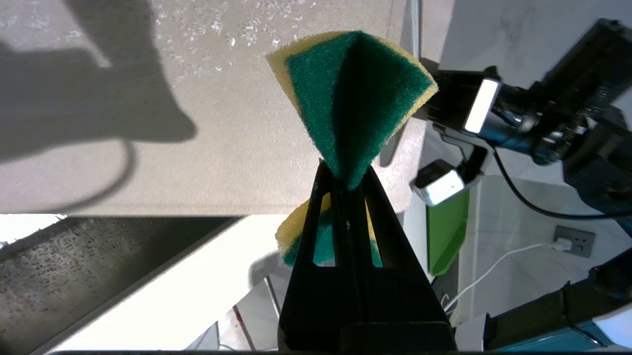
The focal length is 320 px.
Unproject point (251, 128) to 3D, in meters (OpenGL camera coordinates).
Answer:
(-0.054, 0.044, -0.266)

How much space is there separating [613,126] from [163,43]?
1.216ft

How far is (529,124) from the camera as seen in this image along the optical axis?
0.283 meters

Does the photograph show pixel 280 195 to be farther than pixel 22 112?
Yes

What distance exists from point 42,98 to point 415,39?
0.291m

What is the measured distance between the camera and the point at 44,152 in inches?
8.74

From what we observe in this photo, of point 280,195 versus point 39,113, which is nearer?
point 39,113

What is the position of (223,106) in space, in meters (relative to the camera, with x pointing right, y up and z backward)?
(-0.074, 0.060, -0.253)

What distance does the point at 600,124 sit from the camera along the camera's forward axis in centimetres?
27.7

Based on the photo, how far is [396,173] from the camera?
31.5cm

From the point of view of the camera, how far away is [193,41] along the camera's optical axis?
23.3 cm

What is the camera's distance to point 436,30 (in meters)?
0.288

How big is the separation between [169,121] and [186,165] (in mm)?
37

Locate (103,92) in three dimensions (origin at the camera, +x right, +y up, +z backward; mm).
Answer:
(-150, 63, -224)

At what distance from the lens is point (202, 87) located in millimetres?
244

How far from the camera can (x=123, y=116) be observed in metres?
0.233

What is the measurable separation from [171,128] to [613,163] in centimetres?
37.1

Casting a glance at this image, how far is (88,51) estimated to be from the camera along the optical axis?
21.5 cm

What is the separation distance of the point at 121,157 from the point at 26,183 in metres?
0.062

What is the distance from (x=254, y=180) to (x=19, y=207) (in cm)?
16.7
